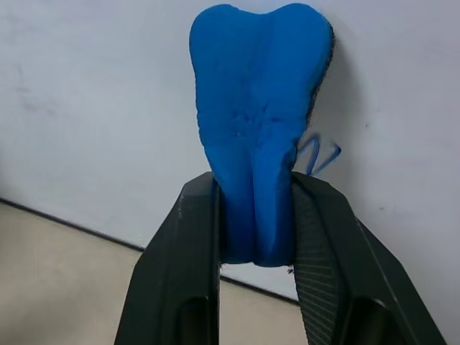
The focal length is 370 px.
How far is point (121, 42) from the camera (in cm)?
12.0
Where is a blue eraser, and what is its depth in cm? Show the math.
Location: (259, 64)
Edge pixels: (261, 14), (264, 266)
Span in the image = √((264 - 261)² + (266 - 14)²) = 252 px
True span ≈ 6.2 cm
Distance = focal length × true span / span in the image = 370 × 6.2 / 252 = 9.1 cm
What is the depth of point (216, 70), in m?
0.094
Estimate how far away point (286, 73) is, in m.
0.090
